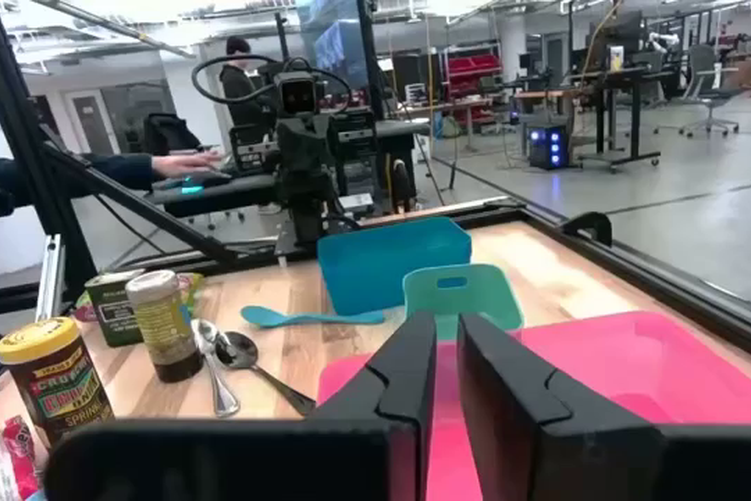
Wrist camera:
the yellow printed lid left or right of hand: Left
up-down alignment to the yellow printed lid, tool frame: 11.9 cm down
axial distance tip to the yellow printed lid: 19.2 cm
